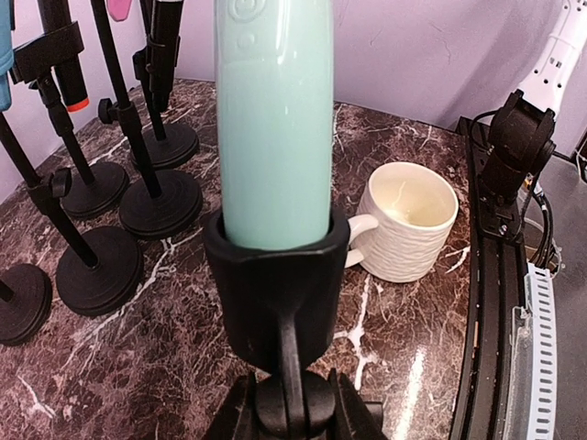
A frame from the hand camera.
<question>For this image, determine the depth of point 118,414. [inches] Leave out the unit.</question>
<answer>8.6</answer>
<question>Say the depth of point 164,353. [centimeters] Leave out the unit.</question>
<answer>26.1</answer>
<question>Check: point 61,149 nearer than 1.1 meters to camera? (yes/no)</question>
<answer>yes</answer>
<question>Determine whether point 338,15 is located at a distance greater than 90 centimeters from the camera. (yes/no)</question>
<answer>no</answer>
